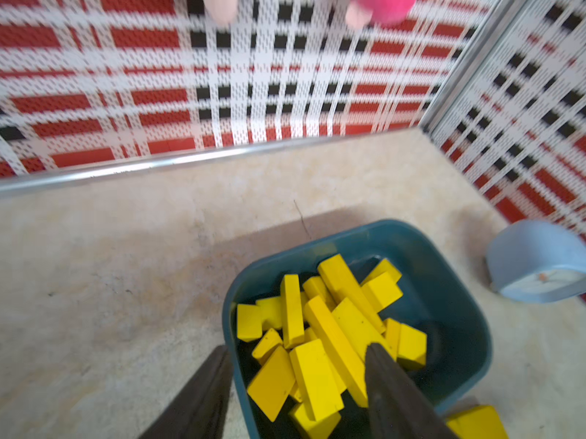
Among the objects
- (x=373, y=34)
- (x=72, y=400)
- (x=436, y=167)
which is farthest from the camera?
(x=436, y=167)

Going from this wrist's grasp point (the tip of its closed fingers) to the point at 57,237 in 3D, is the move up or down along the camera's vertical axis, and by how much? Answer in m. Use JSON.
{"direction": "up", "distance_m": 0.031}

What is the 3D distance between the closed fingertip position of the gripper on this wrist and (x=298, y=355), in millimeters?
123

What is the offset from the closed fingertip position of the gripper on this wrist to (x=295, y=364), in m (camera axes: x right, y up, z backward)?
(0.001, -0.064, -0.112)

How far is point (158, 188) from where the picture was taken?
13.30 inches

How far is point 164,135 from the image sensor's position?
0.385 metres

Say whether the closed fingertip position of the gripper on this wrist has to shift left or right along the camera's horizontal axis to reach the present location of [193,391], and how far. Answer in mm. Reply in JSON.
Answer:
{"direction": "left", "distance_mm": 30}

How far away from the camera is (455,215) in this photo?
422 mm

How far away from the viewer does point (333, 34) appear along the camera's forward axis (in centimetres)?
36.8

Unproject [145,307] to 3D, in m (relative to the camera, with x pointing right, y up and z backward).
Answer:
(-0.152, -0.085, -0.258)

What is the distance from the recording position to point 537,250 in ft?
0.966

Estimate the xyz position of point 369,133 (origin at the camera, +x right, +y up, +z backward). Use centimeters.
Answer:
(17.2, 18.1, -54.9)

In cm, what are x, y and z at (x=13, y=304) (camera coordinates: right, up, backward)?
(-26.3, -7.5, -23.8)

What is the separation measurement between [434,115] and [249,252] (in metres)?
0.542

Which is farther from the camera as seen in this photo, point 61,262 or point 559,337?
point 559,337

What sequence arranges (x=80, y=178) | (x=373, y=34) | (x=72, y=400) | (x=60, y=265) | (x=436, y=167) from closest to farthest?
1. (x=72, y=400)
2. (x=60, y=265)
3. (x=80, y=178)
4. (x=373, y=34)
5. (x=436, y=167)

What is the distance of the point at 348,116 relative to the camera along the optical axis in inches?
19.85

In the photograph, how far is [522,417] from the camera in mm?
269

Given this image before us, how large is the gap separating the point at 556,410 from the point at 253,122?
0.546 meters

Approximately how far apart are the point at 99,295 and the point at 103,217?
3.63 inches

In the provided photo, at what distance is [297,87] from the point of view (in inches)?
16.44

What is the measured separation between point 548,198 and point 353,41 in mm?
442

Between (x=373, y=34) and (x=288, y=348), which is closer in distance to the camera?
(x=288, y=348)

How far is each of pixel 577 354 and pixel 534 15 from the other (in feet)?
1.651

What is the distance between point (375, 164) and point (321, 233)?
0.193 m

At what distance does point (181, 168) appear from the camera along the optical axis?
0.365m

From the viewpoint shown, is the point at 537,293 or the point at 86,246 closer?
the point at 86,246
